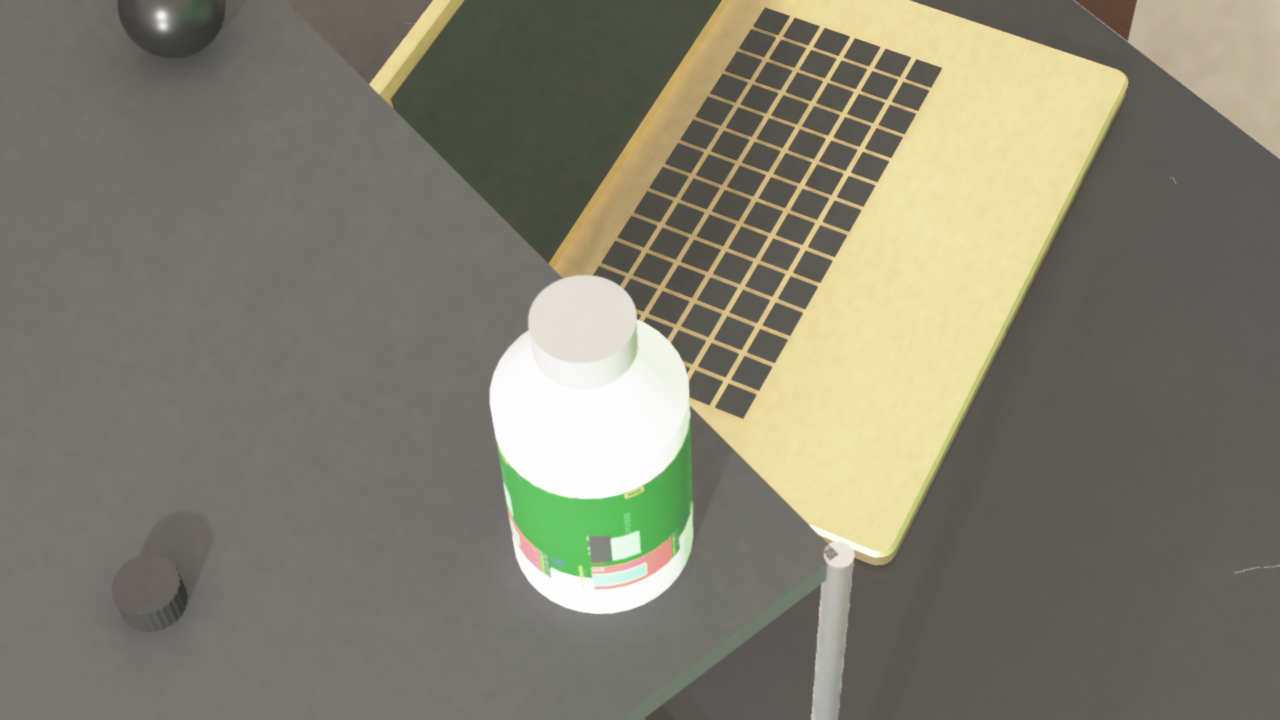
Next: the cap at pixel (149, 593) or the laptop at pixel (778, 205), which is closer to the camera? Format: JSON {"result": "cap"}
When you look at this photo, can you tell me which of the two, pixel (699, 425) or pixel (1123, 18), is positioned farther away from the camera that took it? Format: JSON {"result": "pixel (1123, 18)"}
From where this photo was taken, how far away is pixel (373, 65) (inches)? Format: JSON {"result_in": 48.7}
